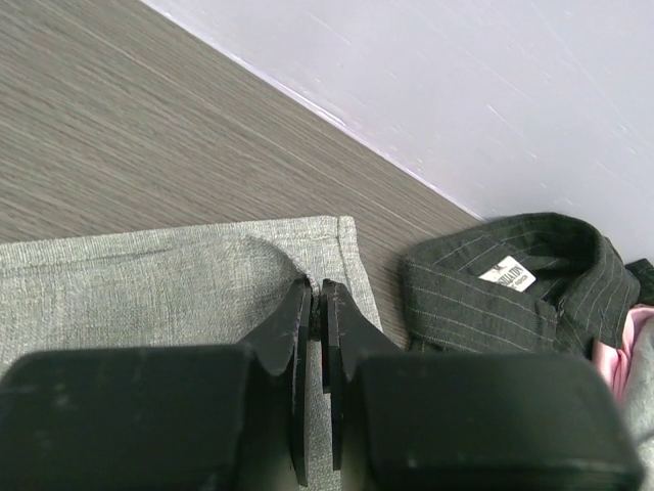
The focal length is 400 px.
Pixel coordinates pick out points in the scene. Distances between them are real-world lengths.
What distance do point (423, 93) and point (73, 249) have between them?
0.20 metres

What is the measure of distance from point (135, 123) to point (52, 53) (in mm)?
48

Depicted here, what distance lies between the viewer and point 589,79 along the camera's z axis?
207mm

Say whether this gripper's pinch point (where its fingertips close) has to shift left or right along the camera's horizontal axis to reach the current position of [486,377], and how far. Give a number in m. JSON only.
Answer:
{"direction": "right", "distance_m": 0.016}

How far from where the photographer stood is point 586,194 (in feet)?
0.87

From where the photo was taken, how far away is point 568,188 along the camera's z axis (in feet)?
0.87

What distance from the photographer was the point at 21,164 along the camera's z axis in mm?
157

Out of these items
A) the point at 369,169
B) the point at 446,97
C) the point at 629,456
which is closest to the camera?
the point at 629,456

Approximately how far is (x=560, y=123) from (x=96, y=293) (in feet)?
0.83

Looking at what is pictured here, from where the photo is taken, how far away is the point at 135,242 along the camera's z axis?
16.4cm

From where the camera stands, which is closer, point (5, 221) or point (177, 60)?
point (5, 221)

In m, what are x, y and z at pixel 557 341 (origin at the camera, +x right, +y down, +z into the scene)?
(0.145, 0.061, 0.252)

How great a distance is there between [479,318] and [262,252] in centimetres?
12.1

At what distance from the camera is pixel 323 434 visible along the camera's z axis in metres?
0.17

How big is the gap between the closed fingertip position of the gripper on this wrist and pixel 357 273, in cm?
6.0

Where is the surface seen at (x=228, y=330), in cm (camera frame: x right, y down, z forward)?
(-4.2, 3.6, 16.9)

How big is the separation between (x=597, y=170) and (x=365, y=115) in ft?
0.49

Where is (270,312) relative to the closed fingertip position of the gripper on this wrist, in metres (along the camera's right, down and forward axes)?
(-0.023, 0.012, 0.030)

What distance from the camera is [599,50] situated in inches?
7.69

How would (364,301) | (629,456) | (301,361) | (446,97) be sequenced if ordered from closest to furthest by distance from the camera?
1. (629,456)
2. (301,361)
3. (364,301)
4. (446,97)

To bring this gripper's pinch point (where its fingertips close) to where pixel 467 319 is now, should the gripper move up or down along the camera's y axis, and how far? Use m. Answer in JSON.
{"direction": "down", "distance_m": 0.021}

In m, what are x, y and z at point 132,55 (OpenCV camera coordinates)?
(-0.102, -0.099, 0.207)

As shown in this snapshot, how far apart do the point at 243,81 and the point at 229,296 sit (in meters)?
0.14

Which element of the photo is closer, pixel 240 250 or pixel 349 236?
pixel 240 250

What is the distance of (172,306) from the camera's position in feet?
0.53

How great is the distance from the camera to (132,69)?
203 millimetres
